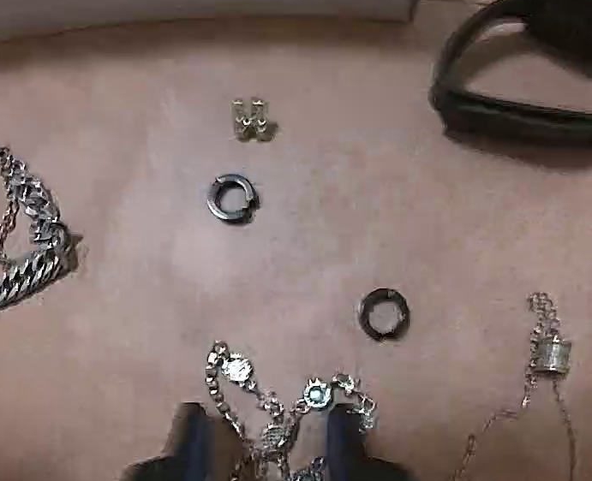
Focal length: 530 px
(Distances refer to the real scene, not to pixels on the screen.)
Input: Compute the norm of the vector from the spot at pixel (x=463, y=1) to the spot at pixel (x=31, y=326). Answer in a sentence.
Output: The vector from the spot at pixel (x=463, y=1) to the spot at pixel (x=31, y=326) has a length of 6.7 inches.
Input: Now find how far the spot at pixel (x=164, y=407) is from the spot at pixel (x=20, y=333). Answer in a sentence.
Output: Measured point to point, the spot at pixel (x=20, y=333) and the spot at pixel (x=164, y=407) are 1.9 inches apart.
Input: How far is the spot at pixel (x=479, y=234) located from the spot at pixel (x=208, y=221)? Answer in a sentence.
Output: The spot at pixel (x=479, y=234) and the spot at pixel (x=208, y=221) are 2.9 inches apart.
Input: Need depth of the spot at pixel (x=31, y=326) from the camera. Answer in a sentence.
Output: The camera depth at the spot at pixel (x=31, y=326) is 5.4 inches.
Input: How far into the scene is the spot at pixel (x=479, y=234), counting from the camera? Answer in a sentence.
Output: Relative to the camera, the spot at pixel (x=479, y=234) sits at a depth of 5.4 inches.
